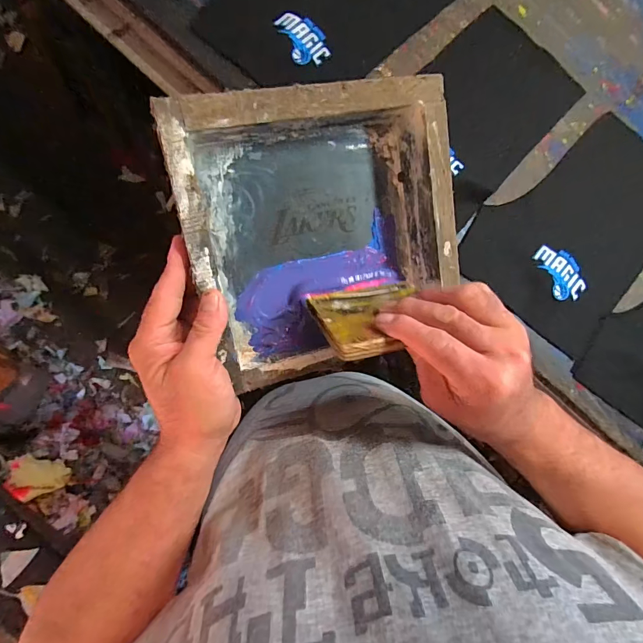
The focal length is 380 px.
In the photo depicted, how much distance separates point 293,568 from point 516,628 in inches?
5.03

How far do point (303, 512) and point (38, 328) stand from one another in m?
1.379

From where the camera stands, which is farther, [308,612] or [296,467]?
[296,467]

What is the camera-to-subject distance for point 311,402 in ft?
1.306

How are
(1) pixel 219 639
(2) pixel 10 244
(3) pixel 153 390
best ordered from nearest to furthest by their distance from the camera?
(1) pixel 219 639, (3) pixel 153 390, (2) pixel 10 244

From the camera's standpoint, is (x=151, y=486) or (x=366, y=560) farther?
(x=151, y=486)

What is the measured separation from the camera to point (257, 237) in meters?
0.351

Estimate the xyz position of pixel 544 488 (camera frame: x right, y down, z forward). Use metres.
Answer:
(0.187, 0.140, 0.321)

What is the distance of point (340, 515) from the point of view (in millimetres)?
268

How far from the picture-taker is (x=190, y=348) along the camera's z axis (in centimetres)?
28.1

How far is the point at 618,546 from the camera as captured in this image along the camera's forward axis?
28.1 cm

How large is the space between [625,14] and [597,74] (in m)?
0.125

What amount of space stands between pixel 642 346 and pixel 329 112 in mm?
568

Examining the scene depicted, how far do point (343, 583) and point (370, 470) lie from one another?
0.086 m

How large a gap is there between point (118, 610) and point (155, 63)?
63.4cm

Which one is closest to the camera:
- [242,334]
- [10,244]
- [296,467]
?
[296,467]

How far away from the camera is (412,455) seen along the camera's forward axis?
309mm

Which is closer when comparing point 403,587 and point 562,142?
point 403,587

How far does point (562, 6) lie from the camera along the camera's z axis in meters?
0.612

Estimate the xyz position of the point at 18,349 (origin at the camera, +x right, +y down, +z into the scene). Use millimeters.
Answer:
(-984, 92, 1244)

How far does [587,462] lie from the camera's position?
0.305m

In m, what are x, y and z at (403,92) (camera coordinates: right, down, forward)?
(0.068, -0.190, 0.317)

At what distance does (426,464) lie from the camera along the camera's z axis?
0.298 m
